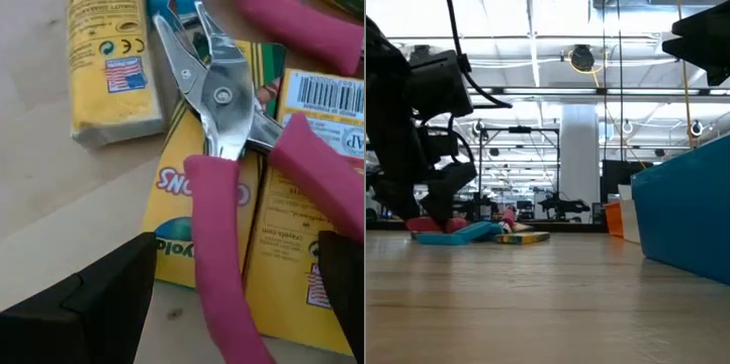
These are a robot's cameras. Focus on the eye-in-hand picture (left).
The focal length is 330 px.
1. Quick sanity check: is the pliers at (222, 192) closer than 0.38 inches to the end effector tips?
no
